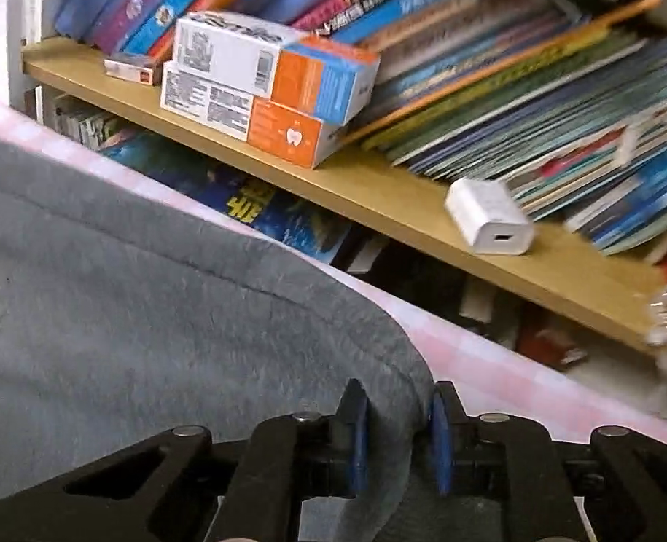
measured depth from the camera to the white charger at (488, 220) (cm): 32.2
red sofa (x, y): not visible
